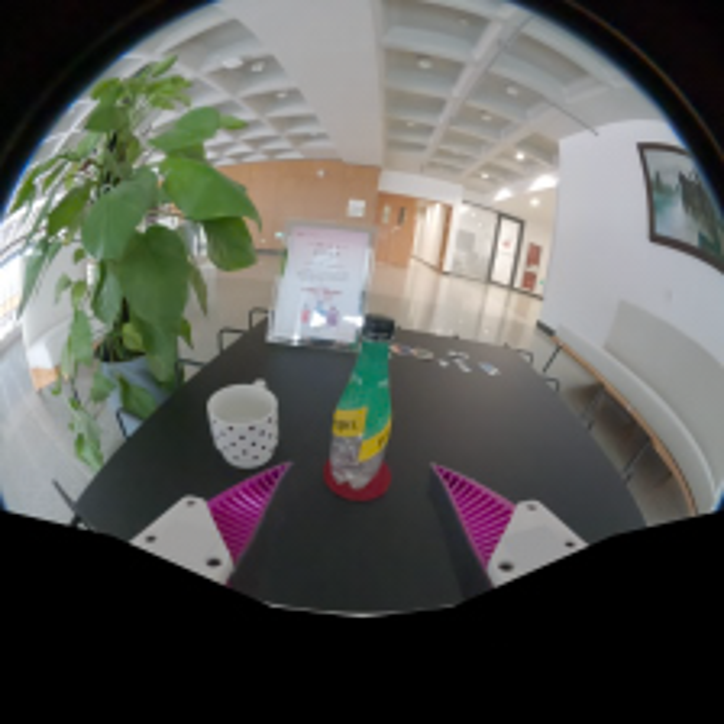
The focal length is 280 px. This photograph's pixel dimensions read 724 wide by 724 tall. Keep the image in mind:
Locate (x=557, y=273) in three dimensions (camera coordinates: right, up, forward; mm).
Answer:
(2517, 1133, 2862)

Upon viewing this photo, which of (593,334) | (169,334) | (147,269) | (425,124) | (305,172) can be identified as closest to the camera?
(147,269)

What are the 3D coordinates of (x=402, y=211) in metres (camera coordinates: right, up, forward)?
(1.042, 3.875, 6.570)

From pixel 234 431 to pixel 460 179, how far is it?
7735 mm

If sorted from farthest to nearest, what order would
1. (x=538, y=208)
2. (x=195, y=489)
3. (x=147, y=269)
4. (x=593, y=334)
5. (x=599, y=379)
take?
1. (x=538, y=208)
2. (x=593, y=334)
3. (x=599, y=379)
4. (x=147, y=269)
5. (x=195, y=489)

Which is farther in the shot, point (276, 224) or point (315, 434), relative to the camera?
point (276, 224)

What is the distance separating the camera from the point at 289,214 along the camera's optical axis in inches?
253.92

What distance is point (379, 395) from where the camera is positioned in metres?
0.274

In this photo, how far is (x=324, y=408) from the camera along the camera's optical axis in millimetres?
477

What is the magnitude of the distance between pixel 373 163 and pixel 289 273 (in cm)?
688.8

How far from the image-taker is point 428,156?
4.960 meters

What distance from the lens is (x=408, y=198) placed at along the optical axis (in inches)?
252.76

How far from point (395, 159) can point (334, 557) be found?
743.6 cm

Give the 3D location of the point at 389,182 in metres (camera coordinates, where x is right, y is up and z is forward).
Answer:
(0.706, 4.622, 6.253)

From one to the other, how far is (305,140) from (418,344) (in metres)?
6.457

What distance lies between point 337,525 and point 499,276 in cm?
780.5

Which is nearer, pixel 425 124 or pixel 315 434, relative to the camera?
pixel 315 434

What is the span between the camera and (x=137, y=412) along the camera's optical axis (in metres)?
0.484

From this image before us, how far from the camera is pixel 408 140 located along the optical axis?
4.242m

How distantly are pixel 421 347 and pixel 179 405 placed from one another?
65.4 centimetres

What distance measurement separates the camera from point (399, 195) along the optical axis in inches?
252.06

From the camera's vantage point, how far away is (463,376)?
26.67 inches

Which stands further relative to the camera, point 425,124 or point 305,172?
point 305,172
